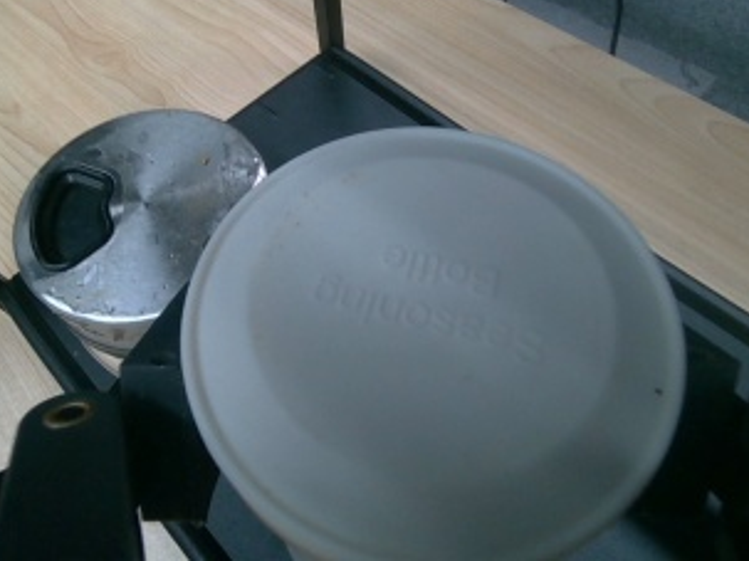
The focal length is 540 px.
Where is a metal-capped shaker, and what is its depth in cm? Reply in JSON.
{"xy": [132, 216], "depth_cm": 10.7}
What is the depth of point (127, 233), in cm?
10.6
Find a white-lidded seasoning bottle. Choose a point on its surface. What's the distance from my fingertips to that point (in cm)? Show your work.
Where the fingertips would meet: pixel (391, 297), depth ≈ 11.2 cm
White-lidded seasoning bottle: pixel (431, 339), depth ≈ 7.0 cm
Forward = object depth - fingertip depth = 7.0 - 11.2 = -4.2 cm
Right of the fingertips ≈ 0.2 cm
Down from the fingertips ≈ 0.3 cm
Distance = sqrt(forward^2 + right^2 + down^2) = sqrt((-4.2)^2 + 0.2^2 + 0.3^2) = 4.2 cm
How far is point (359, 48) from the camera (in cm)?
30.2
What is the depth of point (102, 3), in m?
0.33
